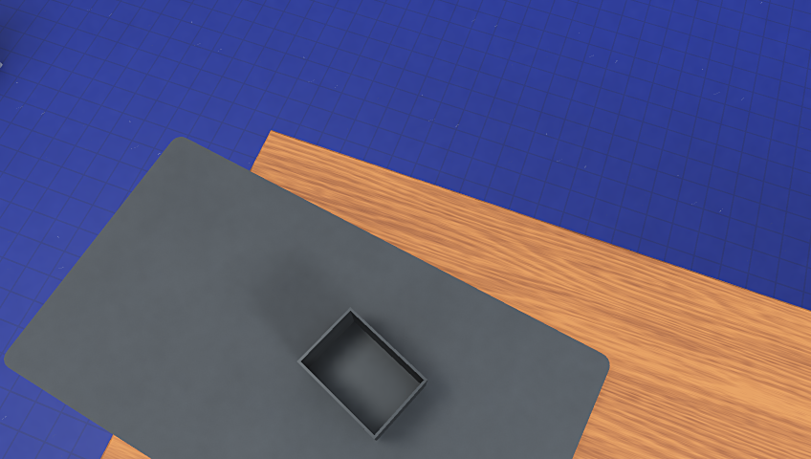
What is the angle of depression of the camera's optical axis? around 69°
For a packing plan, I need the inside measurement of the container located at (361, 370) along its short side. around 50 mm
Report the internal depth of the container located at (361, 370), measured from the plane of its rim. around 37 mm
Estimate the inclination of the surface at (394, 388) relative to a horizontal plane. around 0°
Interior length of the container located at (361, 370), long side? around 73 mm
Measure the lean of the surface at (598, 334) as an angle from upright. around 90°
